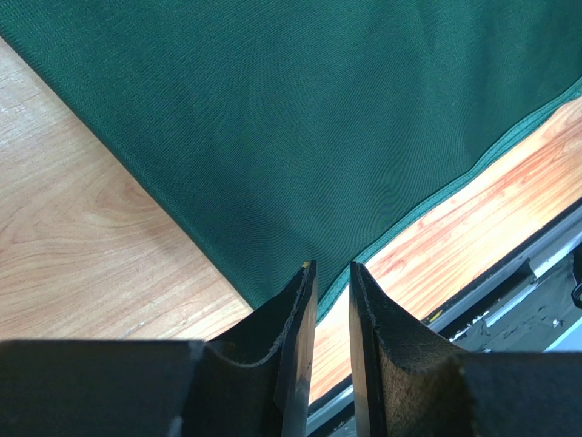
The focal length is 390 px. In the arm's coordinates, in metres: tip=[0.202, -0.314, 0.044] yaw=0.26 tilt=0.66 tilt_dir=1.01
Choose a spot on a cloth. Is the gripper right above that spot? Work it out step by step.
Cloth: at (301, 117)
Where the gripper would land: (296, 236)
Offset right in the image ≈ 0.005 m
Offset up in the image ≈ 0.053 m
Image right, in the arm's axes = (cos(yaw), sin(yaw)) = (cos(0.26), sin(0.26)) = (0.966, 0.257)
Image up, in the arm's axes = (-sin(yaw), cos(yaw)) = (-0.257, 0.966)
Move = offset right × image right + offset up × image up = 0.005 × (0.966, 0.257) + 0.053 × (-0.257, 0.966) = (-0.009, 0.052) m
New position = tip + move = (0.202, -0.314) + (-0.009, 0.052) = (0.193, -0.262) m
Length of the move = √((-0.009)² + 0.052²) = 0.053 m
Lined up (within 0.02 m)? 0.053 ≥ 0.02, so no
